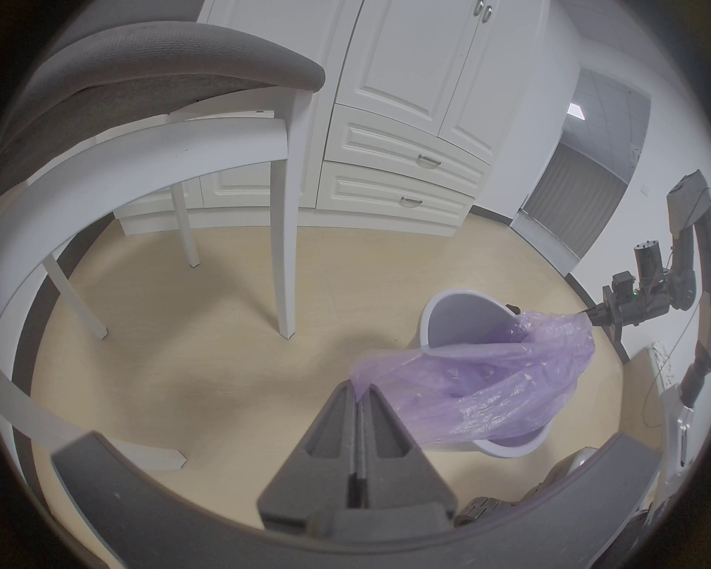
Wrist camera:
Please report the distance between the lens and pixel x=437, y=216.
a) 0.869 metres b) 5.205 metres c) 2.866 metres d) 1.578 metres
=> a
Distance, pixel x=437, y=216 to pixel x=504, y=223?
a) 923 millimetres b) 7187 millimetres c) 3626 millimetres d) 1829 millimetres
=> d
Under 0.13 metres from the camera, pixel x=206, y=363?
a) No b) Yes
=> a
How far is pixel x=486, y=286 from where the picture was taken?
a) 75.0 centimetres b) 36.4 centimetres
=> a
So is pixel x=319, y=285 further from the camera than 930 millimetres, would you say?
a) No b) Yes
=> a
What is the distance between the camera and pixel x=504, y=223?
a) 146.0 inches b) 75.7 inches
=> b
